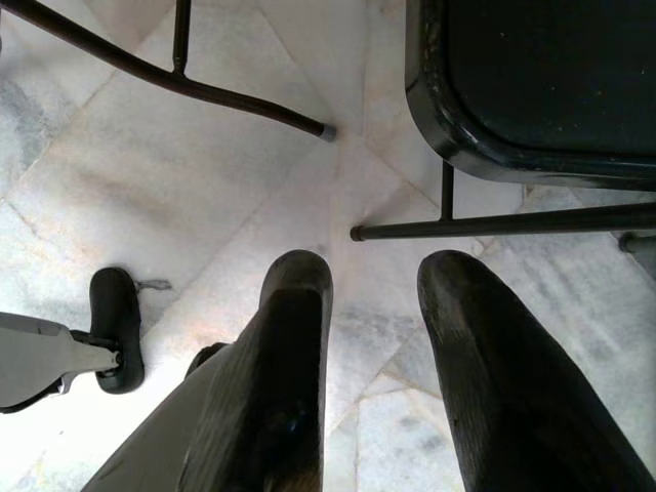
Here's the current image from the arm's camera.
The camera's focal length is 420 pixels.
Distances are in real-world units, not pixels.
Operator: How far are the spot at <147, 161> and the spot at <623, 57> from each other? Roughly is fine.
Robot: It comes to 24 inches.
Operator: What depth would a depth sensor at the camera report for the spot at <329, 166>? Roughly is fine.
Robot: Around 26 inches.
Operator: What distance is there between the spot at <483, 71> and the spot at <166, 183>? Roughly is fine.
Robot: Straight line: 21 inches.
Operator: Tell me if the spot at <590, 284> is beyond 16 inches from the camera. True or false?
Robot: true
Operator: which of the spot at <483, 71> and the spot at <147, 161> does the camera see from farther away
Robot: It's the spot at <147, 161>.
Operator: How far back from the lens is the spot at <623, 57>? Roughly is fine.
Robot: Depth: 9 inches.
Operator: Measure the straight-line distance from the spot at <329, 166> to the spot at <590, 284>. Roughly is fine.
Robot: It comes to 18 inches.
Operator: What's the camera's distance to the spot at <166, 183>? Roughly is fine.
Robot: The camera is 25 inches from the spot at <166, 183>.
